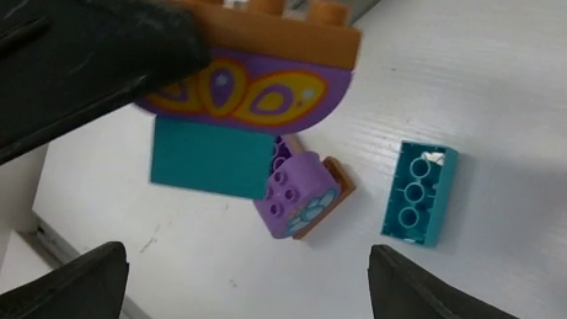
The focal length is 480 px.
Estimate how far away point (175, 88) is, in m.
0.116
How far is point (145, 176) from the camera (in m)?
0.518
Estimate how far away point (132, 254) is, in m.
0.520
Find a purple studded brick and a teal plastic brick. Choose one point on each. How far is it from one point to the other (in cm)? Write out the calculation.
Purple studded brick: pixel (300, 179), depth ~ 33.0 cm
Teal plastic brick: pixel (427, 165), depth ~ 30.8 cm
Difference in the image plane ~ 8.0 cm
Depth difference = 33.0 - 30.8 = 2.2 cm
Total distance = sqrt(difference in the image plane**2 + depth difference**2) = sqrt(8.0**2 + 2.2**2) = 8.3 cm
